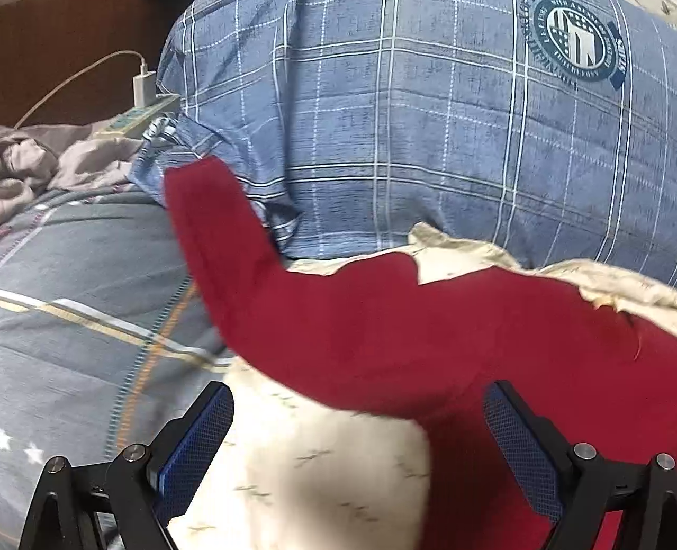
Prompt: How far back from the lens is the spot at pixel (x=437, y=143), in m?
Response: 0.472 metres

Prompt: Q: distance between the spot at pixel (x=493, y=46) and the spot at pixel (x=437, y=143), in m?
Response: 0.198 metres

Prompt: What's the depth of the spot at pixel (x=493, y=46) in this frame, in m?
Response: 0.373 metres

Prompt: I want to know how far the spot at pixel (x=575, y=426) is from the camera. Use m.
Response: 0.245 metres

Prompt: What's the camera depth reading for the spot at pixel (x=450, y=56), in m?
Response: 0.419 metres

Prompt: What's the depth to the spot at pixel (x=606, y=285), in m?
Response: 0.368 metres

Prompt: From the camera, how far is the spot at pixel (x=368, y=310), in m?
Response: 0.366 metres

